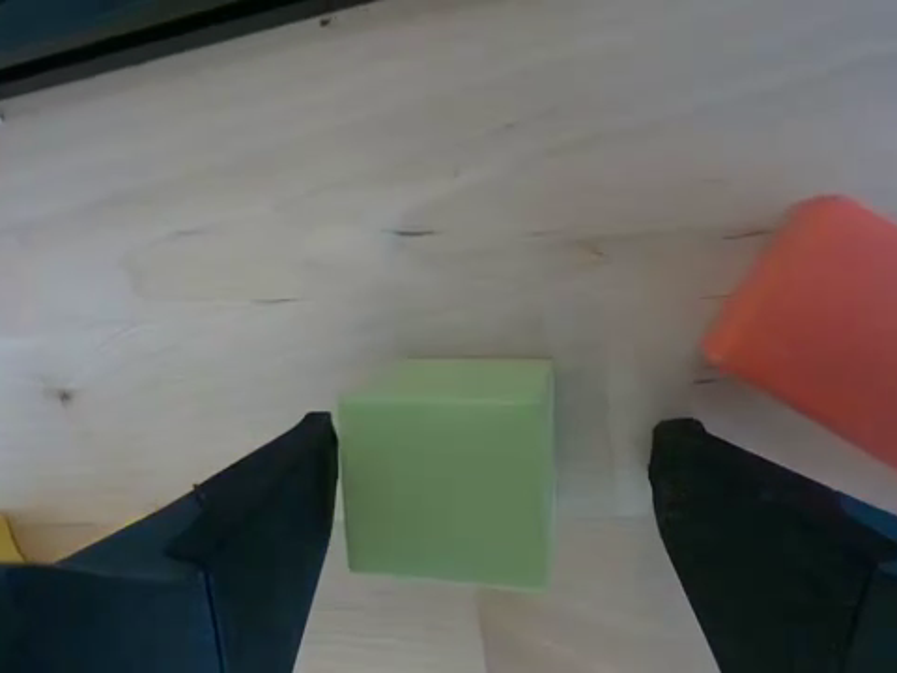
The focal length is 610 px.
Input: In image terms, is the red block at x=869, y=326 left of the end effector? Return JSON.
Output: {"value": false}
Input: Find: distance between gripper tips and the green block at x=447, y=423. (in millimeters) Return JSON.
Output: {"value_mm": 23}
